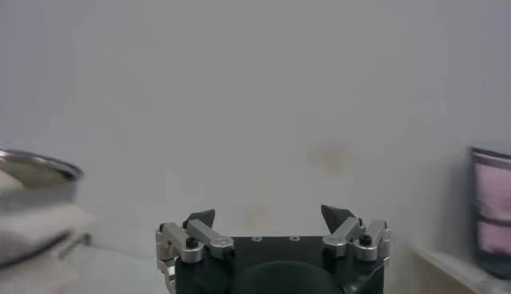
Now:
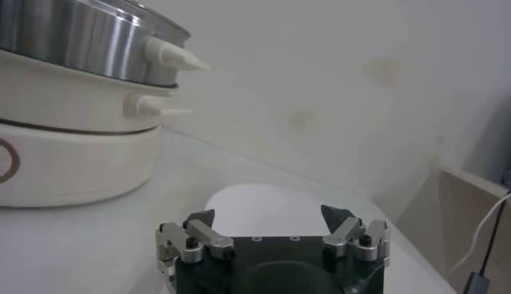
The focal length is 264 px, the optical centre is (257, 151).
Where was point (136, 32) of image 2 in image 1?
out of view
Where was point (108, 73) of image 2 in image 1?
out of view
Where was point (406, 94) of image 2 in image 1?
[356, 176]
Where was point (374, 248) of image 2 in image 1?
on the gripper
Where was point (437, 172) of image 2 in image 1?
[409, 253]
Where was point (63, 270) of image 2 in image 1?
out of view
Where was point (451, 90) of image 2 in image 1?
[400, 165]
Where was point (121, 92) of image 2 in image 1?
out of view
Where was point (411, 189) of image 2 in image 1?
[387, 276]
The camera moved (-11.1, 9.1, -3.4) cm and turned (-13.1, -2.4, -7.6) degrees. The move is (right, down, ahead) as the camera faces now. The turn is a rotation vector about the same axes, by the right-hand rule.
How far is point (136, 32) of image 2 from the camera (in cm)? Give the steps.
Same point in image 1: out of view, so can't triangulate
Estimated depth ≈ 25.5 cm
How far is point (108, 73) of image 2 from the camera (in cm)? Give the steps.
Same point in image 1: out of view, so can't triangulate
Estimated depth ≈ 24.8 cm
